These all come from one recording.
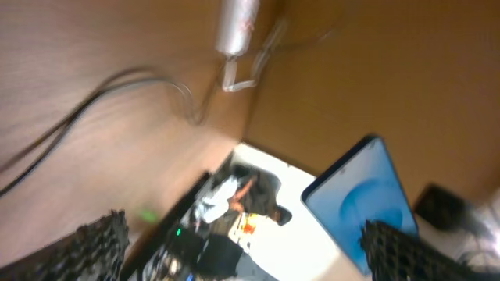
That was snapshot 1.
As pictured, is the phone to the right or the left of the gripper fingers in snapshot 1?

right

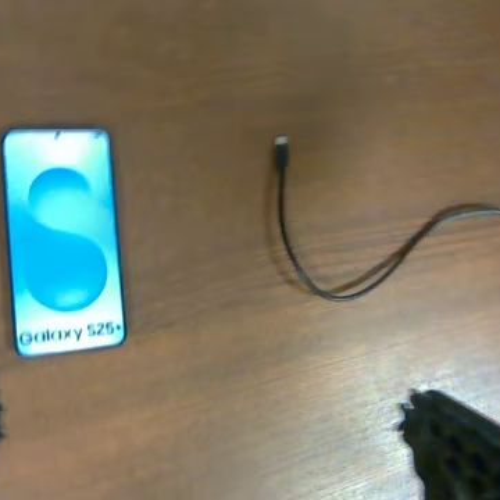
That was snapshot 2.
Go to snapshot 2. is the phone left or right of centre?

left

